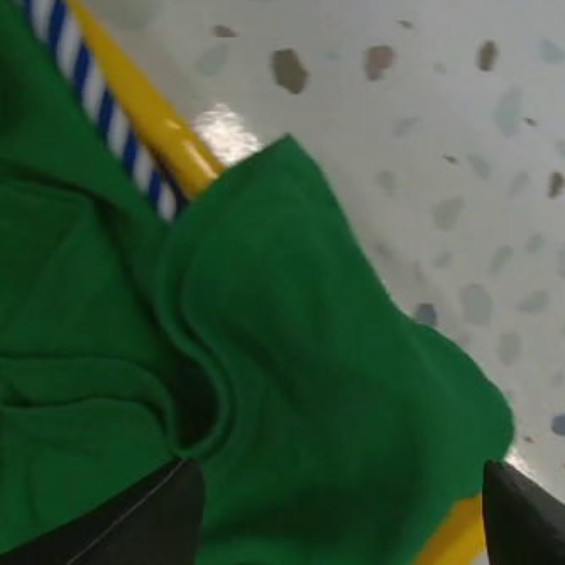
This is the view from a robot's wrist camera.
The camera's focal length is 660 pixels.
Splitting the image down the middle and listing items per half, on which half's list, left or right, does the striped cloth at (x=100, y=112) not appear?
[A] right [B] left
[A] right
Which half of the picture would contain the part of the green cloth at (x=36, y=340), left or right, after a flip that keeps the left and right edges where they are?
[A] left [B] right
[A] left
